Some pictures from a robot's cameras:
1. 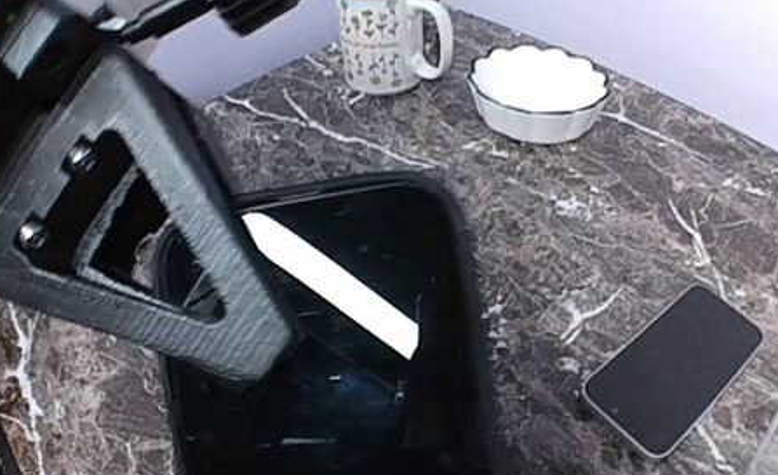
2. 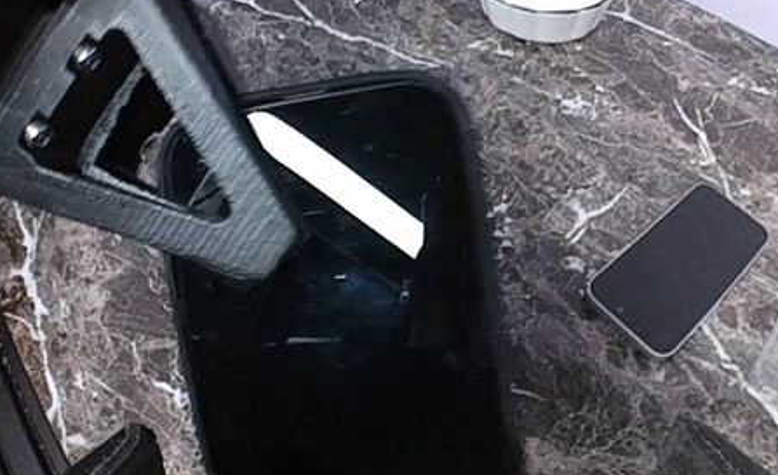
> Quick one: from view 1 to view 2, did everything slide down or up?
Up.
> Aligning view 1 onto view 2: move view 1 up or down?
Up.
